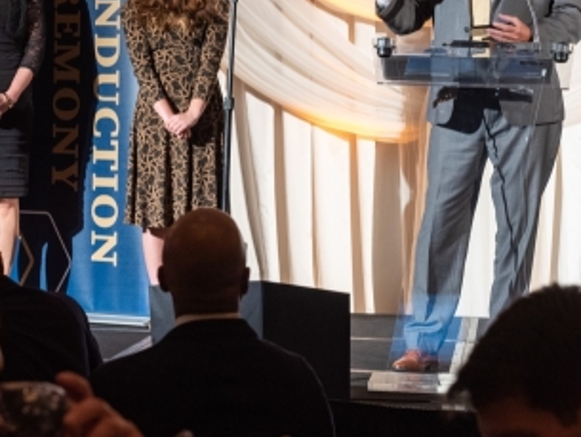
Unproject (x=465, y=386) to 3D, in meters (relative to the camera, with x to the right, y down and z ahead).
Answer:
(0.19, 0.18, 1.81)

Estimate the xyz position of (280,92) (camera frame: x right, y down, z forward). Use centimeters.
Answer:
(-5, -61, 792)

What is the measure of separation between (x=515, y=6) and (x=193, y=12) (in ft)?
5.73

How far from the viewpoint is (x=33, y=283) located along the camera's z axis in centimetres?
730

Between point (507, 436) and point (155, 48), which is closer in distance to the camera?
point (507, 436)

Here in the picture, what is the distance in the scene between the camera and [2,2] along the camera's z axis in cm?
692

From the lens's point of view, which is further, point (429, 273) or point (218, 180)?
point (218, 180)

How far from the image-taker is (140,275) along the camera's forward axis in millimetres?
7339

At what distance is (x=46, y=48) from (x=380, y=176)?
71.5 inches

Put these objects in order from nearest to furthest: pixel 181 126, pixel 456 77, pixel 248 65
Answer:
pixel 456 77
pixel 181 126
pixel 248 65

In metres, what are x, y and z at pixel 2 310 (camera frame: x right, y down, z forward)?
(-0.65, 0.21, 3.64)

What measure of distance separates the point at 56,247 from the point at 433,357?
2.74 metres

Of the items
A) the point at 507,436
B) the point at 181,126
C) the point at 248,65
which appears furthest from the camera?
the point at 248,65

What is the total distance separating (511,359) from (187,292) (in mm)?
1517

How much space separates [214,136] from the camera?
675 cm

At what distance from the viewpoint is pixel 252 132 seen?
8067 mm

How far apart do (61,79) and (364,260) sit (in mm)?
1800

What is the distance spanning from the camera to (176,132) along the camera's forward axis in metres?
6.61

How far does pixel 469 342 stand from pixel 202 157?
1752mm

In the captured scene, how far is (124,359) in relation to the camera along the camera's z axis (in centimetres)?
314

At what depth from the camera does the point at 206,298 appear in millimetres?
3203

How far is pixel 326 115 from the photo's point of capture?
7.91 meters

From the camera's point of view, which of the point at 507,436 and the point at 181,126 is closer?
the point at 507,436
